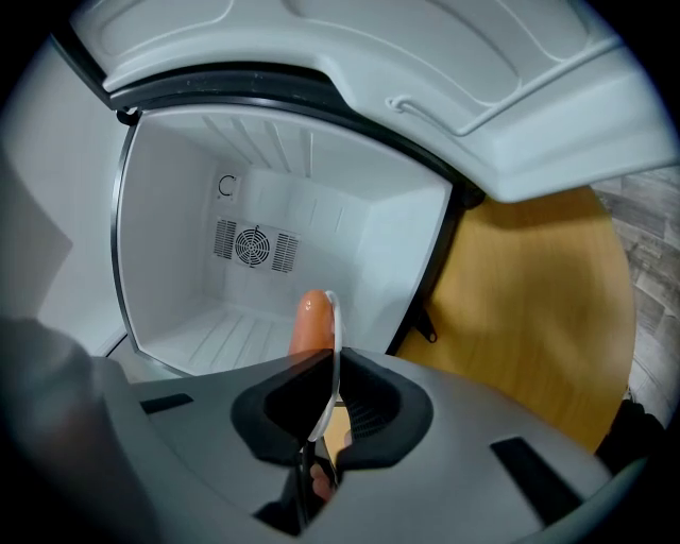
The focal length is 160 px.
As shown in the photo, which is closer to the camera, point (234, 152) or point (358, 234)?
point (234, 152)

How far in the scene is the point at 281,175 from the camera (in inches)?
11.87

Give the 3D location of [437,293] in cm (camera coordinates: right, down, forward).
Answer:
(13.6, 3.2, 20.1)

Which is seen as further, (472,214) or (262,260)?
(262,260)

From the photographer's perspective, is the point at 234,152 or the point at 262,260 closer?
the point at 234,152

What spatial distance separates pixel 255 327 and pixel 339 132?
1.264 feet

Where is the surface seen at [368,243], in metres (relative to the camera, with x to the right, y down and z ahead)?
(0.062, -0.056, 0.331)

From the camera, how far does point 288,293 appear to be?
0.38 metres

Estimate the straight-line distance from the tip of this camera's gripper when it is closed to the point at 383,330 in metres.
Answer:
0.14

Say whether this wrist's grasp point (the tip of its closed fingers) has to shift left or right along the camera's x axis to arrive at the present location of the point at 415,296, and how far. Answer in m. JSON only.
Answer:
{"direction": "right", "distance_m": 0.105}

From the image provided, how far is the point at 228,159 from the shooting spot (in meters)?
0.25

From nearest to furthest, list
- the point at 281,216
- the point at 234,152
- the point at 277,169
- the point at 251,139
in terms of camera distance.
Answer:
the point at 251,139
the point at 234,152
the point at 277,169
the point at 281,216

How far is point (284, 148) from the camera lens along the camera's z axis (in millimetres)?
176

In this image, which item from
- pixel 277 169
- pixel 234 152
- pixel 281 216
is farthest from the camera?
pixel 281 216

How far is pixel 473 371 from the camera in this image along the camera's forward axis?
0.12 m

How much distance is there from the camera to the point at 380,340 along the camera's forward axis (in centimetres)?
22.0

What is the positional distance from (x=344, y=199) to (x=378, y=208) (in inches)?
3.14

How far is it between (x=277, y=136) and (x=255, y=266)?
0.28m

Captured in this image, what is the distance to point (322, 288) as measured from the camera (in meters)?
0.39

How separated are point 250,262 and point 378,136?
13.62 inches

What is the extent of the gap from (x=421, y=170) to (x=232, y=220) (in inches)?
14.42

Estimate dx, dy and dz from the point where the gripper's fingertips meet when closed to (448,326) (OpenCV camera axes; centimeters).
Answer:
(14.4, 1.7, 6.5)

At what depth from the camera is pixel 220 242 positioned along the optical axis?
1.050ft

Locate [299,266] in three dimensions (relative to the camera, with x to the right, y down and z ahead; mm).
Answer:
(-92, -10, 367)

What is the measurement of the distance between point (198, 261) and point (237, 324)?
179 mm

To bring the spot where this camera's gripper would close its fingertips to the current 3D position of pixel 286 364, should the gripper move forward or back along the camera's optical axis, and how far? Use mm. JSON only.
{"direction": "back", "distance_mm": 29}

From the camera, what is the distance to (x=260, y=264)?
1.147ft
